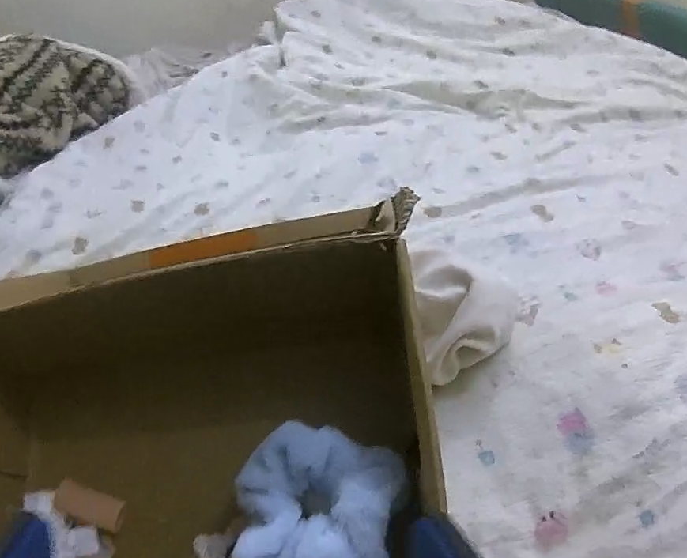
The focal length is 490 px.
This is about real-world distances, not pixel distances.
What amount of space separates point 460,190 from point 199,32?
131.5 cm

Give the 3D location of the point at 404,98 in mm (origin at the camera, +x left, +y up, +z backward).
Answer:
(-115, 314, -802)

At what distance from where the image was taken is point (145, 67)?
123.4 centimetres

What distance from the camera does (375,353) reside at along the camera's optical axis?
0.303 m

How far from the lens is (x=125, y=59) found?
50.32 inches

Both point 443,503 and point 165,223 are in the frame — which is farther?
point 165,223

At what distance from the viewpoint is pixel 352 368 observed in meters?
0.300

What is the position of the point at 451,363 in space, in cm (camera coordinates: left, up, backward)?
(-7.4, -5.3, -31.9)

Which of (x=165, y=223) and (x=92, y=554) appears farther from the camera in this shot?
(x=165, y=223)

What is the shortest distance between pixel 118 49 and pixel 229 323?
1553 mm

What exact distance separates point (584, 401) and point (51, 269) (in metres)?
0.567

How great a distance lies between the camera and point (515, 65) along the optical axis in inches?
36.67

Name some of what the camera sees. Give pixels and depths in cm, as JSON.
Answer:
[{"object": "cream rolled cloth", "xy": [466, 321], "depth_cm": 31.0}, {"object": "light blue fluffy scrunchie", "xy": [319, 510], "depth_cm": 21.6}, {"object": "white patterned duvet", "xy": [636, 234], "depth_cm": 43.2}, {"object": "tan roll", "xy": [90, 503], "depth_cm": 25.7}, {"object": "open cardboard box", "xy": [161, 281], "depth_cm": 23.5}, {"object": "striped knit blanket", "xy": [3, 84], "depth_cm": 71.2}]

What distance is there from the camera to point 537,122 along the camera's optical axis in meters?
0.683

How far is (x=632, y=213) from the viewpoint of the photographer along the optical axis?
1.517ft

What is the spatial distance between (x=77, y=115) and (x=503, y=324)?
89.2 cm

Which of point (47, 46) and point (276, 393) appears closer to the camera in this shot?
point (276, 393)

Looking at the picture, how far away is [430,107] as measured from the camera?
2.554 feet
